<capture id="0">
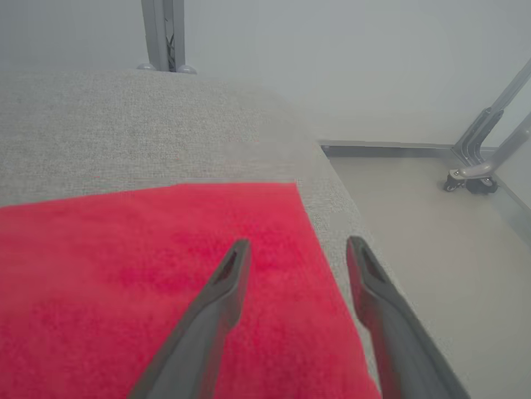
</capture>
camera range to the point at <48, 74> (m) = 0.285
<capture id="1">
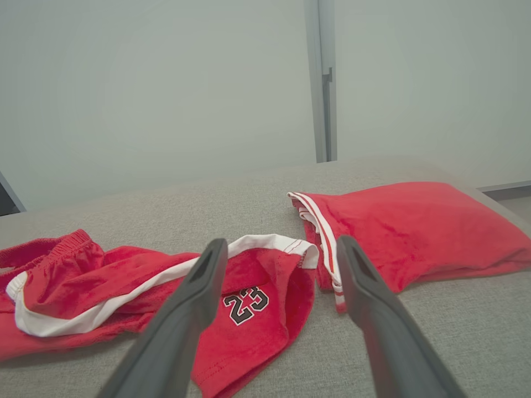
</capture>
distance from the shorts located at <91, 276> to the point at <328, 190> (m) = 0.309
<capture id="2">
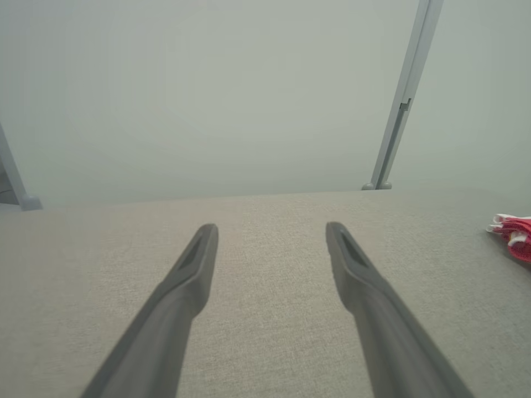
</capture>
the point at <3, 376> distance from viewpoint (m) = 0.190
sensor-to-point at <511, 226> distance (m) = 0.349
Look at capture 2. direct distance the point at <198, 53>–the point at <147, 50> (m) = 0.104
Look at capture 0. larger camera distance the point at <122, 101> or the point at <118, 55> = point at <118, 55>
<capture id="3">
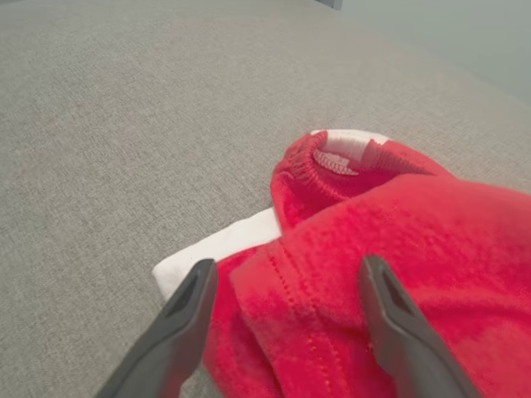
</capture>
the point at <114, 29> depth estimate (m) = 0.349
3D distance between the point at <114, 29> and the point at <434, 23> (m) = 0.585
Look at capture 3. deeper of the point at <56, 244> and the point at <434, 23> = point at <434, 23>
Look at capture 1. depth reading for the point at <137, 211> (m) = 0.439
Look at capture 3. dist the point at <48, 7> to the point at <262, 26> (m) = 0.226
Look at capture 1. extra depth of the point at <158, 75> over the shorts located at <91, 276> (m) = 0.509
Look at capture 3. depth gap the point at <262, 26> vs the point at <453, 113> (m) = 0.095
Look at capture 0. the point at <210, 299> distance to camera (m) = 0.081
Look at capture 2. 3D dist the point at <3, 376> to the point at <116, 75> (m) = 0.592
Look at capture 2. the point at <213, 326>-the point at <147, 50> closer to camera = point at <213, 326>
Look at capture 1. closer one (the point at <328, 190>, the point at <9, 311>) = point at <9, 311>
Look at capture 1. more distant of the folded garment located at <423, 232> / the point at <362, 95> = point at <362, 95>
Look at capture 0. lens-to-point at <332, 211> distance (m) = 0.215
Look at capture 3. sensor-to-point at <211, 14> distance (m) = 0.389
